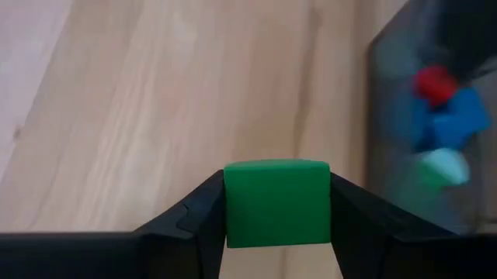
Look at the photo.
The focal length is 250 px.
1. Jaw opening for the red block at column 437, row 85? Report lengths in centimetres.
Around 2.7 centimetres across.
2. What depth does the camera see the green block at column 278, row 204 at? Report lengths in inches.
Estimated at 3.4 inches.
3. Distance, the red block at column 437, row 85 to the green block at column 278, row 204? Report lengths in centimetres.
approx 19.6 centimetres
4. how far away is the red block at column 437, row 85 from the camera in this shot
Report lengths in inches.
The red block at column 437, row 85 sits about 8.0 inches away.
